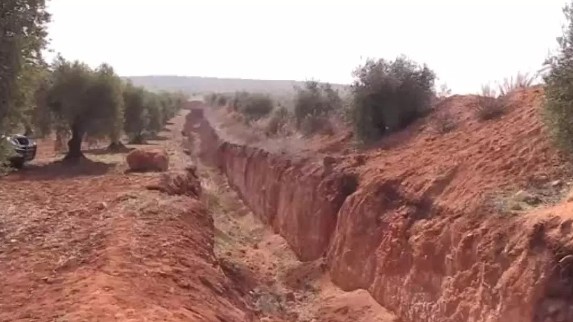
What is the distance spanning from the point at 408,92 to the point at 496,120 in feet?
19.9

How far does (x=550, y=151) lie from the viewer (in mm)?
11328

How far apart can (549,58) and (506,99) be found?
19.1 feet

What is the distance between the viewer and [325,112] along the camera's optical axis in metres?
33.1

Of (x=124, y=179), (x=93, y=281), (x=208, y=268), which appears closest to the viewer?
(x=93, y=281)

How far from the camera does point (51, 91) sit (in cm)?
2272

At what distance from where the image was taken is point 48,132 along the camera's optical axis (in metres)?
23.5

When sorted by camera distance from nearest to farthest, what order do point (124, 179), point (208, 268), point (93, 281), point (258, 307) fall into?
point (93, 281)
point (208, 268)
point (258, 307)
point (124, 179)

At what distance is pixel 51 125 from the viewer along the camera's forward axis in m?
23.2

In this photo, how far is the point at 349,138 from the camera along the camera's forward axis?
76.3 ft

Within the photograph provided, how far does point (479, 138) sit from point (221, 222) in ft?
30.0

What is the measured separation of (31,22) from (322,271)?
8.90 meters

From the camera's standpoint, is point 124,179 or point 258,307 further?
point 124,179

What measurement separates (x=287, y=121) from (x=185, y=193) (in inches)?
801

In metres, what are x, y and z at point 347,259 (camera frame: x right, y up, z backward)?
(1.50, -2.40, -14.80)

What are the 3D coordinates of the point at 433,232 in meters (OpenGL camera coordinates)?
(2.84, -1.37, -11.63)

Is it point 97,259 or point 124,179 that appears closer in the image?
point 97,259

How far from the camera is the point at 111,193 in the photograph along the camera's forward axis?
14716 millimetres

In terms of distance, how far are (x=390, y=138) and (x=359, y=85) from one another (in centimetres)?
294

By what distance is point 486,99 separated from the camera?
17.1 m

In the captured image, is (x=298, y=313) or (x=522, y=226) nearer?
(x=522, y=226)

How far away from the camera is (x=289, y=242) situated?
63.2ft

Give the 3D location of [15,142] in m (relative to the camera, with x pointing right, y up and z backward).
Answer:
(-8.85, 0.60, -20.15)
